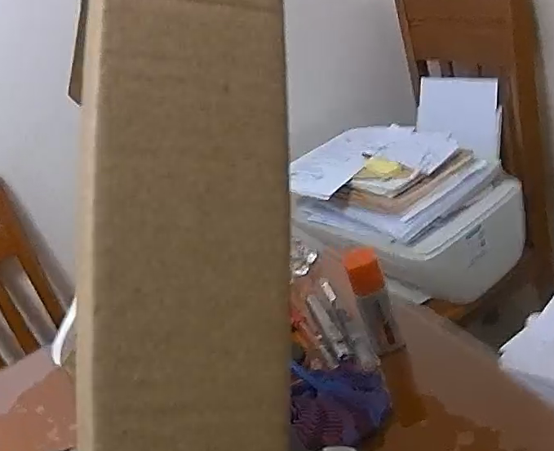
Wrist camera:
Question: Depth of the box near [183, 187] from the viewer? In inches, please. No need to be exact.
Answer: In this image, the depth of the box near [183, 187] is roughly 4 in.

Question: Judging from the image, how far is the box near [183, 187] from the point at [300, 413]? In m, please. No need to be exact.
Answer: Measured in 3D, the distance from the box near [183, 187] to the point at [300, 413] is 0.32 m.

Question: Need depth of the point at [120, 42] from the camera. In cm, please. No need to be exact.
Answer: The camera is separated from the point at [120, 42] by 9 cm.

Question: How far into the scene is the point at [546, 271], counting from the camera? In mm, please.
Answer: In this image, the depth of the point at [546, 271] is roughly 1095 mm.

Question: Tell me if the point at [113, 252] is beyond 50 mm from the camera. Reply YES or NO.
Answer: YES

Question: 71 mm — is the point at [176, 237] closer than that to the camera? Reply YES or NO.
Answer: NO

